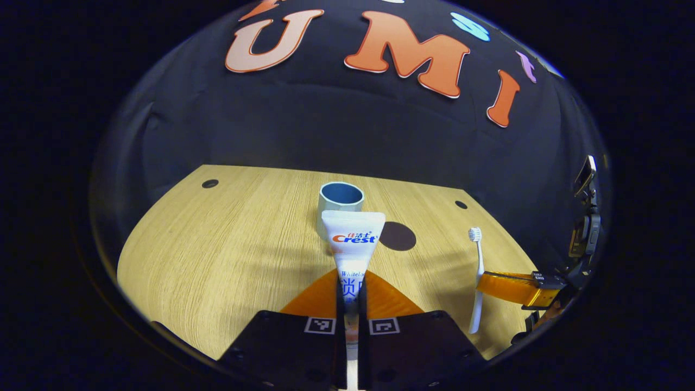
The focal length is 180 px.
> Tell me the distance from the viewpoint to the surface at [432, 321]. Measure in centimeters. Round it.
About 6 centimeters
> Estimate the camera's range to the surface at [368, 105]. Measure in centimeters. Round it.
About 43 centimeters
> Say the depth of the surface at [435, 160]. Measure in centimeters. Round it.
About 57 centimeters
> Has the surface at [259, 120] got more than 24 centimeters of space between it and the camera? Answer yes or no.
Yes
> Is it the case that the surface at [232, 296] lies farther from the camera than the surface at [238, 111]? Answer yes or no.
No
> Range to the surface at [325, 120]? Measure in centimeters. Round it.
About 46 centimeters
